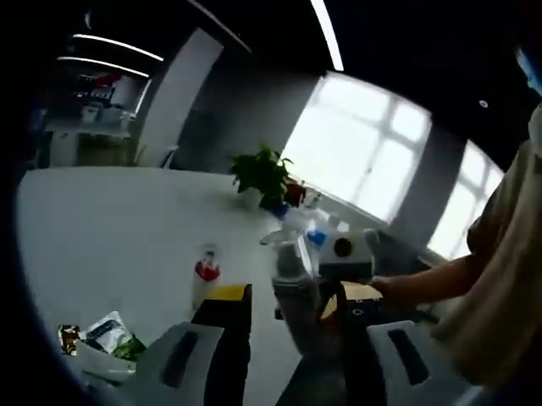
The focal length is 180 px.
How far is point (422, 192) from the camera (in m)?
1.781
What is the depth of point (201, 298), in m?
0.277
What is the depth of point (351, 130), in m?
2.152
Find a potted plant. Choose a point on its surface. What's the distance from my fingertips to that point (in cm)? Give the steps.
Where the fingertips would meet: pixel (284, 277), depth ≈ 12.4 cm
Potted plant: pixel (260, 172), depth ≈ 98.1 cm
Forward = object depth - fingertip depth = 98.1 - 12.4 = 85.7 cm
Right of the fingertips ≈ -15.3 cm
Down from the fingertips ≈ -24.6 cm
Straight-line distance = √(forward² + right² + down²) = √(85.7² + (-15.3)² + (-24.6)²) = 90.5 cm
